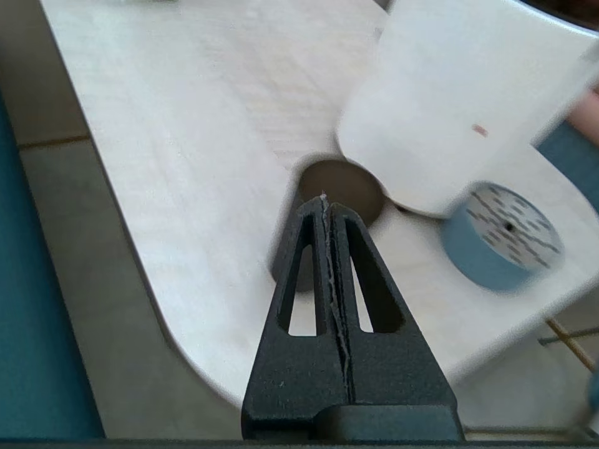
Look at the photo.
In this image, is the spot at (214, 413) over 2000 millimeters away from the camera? No.
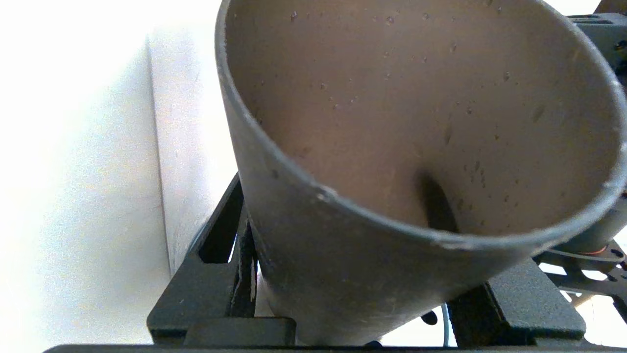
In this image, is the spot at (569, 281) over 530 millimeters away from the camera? No.
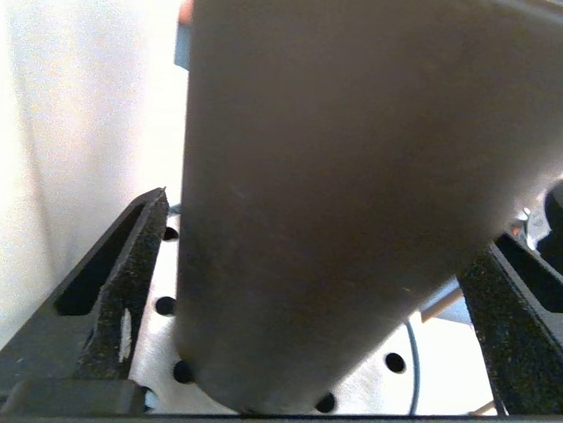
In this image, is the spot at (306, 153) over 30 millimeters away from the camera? Yes.
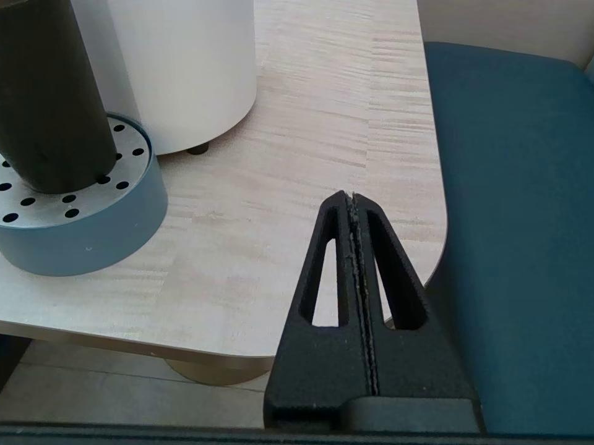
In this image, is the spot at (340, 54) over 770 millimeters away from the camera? No.
